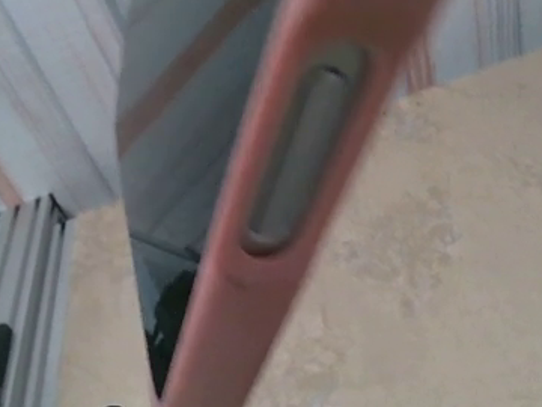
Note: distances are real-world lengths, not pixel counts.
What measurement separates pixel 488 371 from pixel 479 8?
44.9cm

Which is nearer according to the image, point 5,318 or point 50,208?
point 5,318

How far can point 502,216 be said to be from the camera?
496 millimetres

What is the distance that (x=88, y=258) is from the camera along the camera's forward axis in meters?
0.613

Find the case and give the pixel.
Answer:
(353, 47)

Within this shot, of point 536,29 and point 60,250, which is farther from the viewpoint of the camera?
point 536,29

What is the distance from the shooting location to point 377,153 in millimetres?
606

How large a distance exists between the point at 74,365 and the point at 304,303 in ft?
0.687

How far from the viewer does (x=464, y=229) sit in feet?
1.626

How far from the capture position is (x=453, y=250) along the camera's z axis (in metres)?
0.482

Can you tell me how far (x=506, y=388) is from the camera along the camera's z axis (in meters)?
0.383

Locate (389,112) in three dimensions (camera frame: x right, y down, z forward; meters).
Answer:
(0.125, -0.097, 0.653)

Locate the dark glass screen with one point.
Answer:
[196,91]

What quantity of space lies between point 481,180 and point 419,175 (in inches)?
2.14

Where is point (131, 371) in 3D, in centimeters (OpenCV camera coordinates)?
(-11.6, 14.0, 47.9)

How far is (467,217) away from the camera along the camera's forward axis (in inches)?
19.87

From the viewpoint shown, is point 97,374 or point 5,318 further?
point 5,318

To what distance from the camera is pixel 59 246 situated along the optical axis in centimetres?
66.7

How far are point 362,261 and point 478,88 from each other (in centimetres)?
25.5
